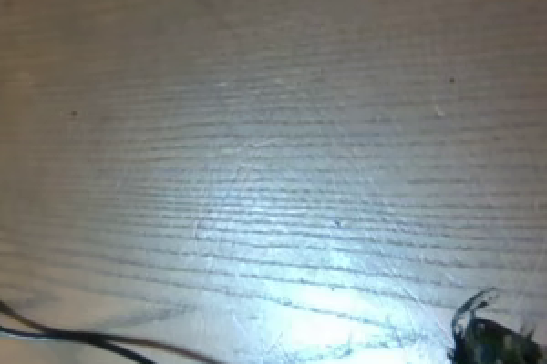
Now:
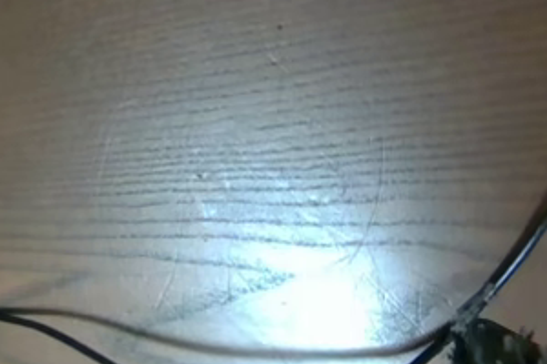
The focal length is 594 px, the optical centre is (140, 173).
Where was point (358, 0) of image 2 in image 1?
[544, 61]
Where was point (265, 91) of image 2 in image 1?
[424, 144]
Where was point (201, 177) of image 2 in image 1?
[339, 224]
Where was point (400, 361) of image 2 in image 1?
out of view
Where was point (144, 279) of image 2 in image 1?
[258, 321]
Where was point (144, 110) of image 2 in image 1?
[288, 149]
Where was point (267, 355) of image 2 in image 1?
out of view
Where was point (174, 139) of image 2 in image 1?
[315, 182]
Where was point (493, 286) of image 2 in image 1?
out of view
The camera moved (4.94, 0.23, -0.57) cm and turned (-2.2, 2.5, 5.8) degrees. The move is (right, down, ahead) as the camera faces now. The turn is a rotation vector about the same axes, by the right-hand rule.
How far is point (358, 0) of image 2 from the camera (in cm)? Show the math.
In image 1: (544, 61)
Lens distortion: too large to triangulate
Estimated depth ~ 22.1 cm
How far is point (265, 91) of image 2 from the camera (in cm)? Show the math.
In image 1: (424, 144)
Lens distortion: small
With the camera's turn undone = (424, 144) rotated by (2.2, -2.5, -5.8) degrees = (388, 95)
Parallax in x = 388 - 265 = 123 px
Pixels from centre = 388 - 140 = 248 px
Depth = (focal length * move right - pixels from centre * move ahead) / parallax = (594 * 4.94 - 248 * (-0.57)) / 123 = (2934.36 - (-141.36)) / 123 = 3075.72 / 123 = 25.0 cm
